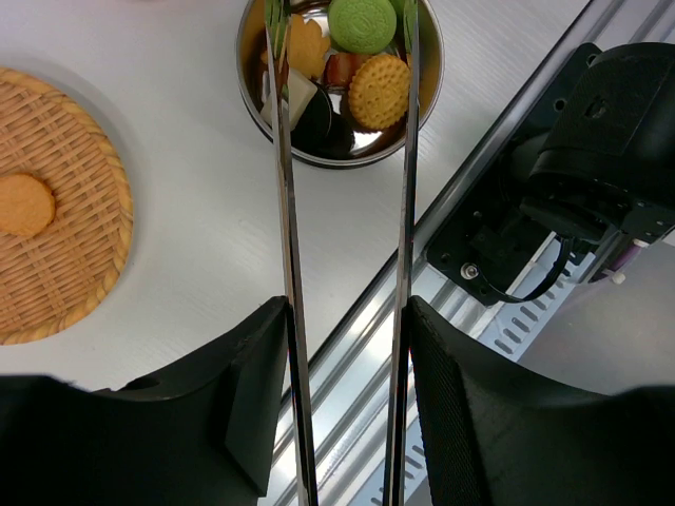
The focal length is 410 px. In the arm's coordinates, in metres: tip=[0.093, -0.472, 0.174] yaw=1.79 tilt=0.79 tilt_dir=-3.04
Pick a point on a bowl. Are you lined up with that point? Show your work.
Bowl: at (371, 141)
Going straight down, the gripper lands at: (323, 261)
Error right in the picture ≈ 0.034 m
Error up in the picture ≈ 0.085 m
Picture right, in the arm's axes = (cos(yaw), sin(yaw)) = (cos(1.79), sin(1.79)) = (-0.217, 0.976)
Picture up, in the arm's axes = (-sin(yaw), cos(yaw)) = (-0.976, -0.217)
Move = error right × picture right + error up × picture up = 0.034 × (-0.217, 0.976) + 0.085 × (-0.976, -0.217) = (-0.090, 0.015) m
Goal = tip + move = (0.093, -0.472) + (-0.090, 0.015) = (0.003, -0.457) m
Length of the move = √((-0.090)² + 0.015²) = 0.091 m
Lined up (within 0.02 m)? 0.091 ≥ 0.02, so no
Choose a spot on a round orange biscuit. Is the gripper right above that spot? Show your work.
Round orange biscuit: at (381, 84)
Going straight down, the gripper lands at: (323, 261)
Error right in the picture ≈ 0.036 m
Error up in the picture ≈ 0.116 m
Picture right, in the arm's axes = (cos(yaw), sin(yaw)) = (cos(1.79), sin(1.79)) = (-0.217, 0.976)
Picture up, in the arm's axes = (-sin(yaw), cos(yaw)) = (-0.976, -0.217)
Move = error right × picture right + error up × picture up = 0.036 × (-0.217, 0.976) + 0.116 × (-0.976, -0.217) = (-0.121, 0.010) m
Goal = tip + move = (0.093, -0.472) + (-0.121, 0.010) = (-0.028, -0.462) m
Length of the move = √((-0.121)² + 0.010²) = 0.121 m
Lined up (within 0.02 m)? 0.121 ≥ 0.02, so no
